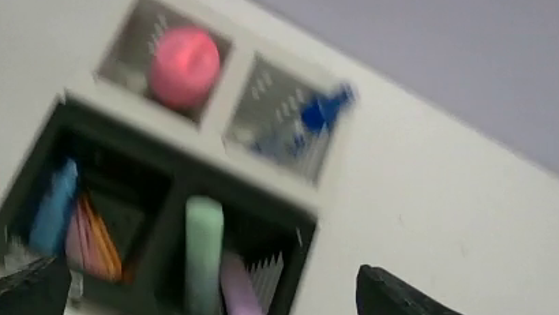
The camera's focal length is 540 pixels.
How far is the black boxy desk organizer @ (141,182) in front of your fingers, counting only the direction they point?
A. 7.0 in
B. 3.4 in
A.
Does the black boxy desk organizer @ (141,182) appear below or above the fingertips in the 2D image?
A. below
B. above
B.
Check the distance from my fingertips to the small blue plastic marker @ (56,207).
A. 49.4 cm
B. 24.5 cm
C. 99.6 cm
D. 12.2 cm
B.
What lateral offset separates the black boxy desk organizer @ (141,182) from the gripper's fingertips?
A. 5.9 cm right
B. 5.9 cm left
B.
